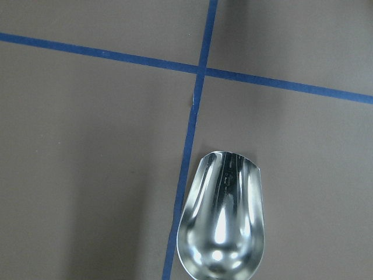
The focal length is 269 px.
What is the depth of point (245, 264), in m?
0.31
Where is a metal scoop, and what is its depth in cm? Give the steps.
Location: (224, 224)
Endpoints: (182, 215), (263, 215)
Apparent size = 263 - 182 = 81 px
Actual size ≈ 9.6 cm
Distance = focal length * actual size / apparent size = 269 * 9.6 / 81 = 31.9 cm
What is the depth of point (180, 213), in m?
0.34
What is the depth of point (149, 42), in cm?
33.6
